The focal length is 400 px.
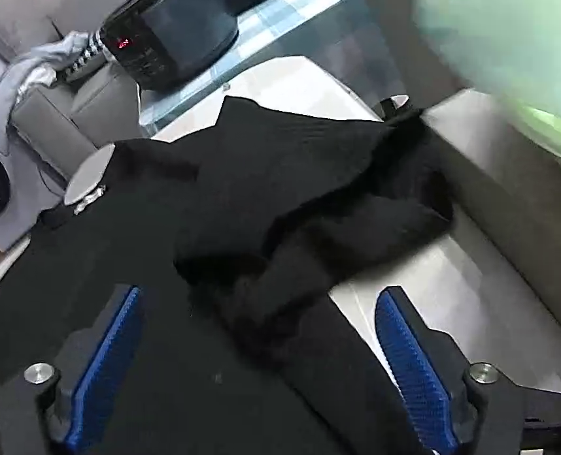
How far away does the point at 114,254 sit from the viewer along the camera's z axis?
383 mm

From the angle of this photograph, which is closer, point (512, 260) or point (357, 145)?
point (512, 260)

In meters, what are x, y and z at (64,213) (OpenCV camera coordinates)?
(-0.309, -0.016, 0.516)

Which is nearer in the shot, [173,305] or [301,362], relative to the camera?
[301,362]

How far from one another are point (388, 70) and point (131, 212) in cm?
74.3

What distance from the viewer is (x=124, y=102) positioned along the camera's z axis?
152.9 cm

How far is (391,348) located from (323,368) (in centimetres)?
11.5

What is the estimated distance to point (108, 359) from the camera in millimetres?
84

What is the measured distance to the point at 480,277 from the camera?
197mm

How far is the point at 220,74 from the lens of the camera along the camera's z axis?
2.724 ft

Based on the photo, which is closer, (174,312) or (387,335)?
(387,335)

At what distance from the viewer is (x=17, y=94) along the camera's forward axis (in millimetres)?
1418

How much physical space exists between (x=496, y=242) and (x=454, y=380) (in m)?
0.149

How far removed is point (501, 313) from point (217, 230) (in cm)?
16.9

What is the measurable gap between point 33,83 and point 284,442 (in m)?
1.781

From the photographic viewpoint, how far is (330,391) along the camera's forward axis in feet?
0.659

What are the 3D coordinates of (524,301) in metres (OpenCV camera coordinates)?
(0.126, 0.041, 0.177)

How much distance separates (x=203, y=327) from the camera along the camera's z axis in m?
0.270

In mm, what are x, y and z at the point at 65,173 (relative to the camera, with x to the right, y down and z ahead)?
(-1027, -242, 1710)

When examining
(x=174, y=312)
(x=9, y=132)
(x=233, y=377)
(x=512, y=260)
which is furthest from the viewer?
(x=9, y=132)

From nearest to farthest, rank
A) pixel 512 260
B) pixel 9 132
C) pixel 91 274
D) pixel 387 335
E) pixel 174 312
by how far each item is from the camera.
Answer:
pixel 387 335 < pixel 512 260 < pixel 174 312 < pixel 91 274 < pixel 9 132

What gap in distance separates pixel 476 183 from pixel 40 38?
89.58 inches

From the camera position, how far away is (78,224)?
471 mm
